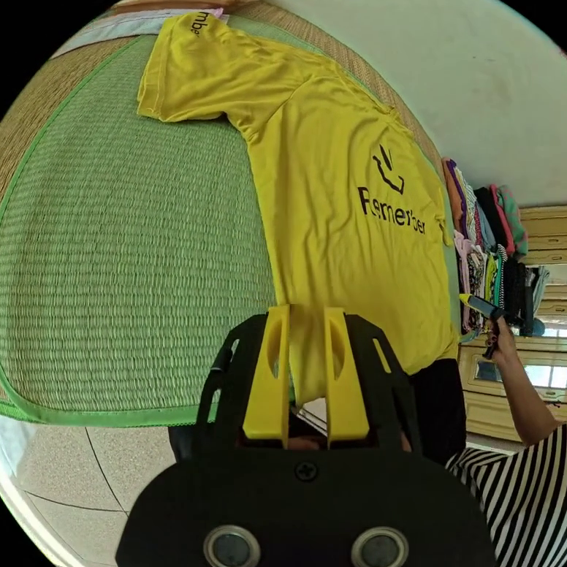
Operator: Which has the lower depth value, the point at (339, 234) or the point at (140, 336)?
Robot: point at (140, 336)
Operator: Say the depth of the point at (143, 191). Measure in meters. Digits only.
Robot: 0.137
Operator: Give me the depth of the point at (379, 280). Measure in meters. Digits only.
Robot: 0.263
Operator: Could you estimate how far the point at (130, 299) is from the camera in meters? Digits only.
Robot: 0.126
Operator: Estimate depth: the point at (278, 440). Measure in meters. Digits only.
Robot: 0.055
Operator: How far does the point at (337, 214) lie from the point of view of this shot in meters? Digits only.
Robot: 0.230
